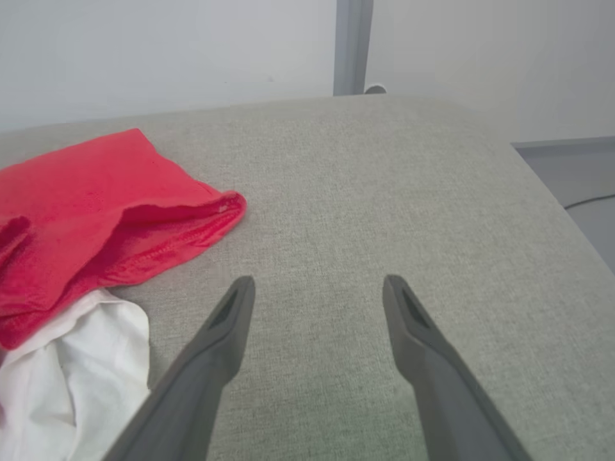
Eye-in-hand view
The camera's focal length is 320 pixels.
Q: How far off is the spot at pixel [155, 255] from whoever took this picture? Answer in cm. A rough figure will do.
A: 20cm
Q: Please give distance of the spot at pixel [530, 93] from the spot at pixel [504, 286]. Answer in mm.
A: 574mm
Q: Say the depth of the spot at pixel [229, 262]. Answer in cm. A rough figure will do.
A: 20cm
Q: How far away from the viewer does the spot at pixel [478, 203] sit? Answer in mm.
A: 236mm
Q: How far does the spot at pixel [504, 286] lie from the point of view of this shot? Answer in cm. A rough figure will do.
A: 19cm
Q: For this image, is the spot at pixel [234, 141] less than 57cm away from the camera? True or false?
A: True
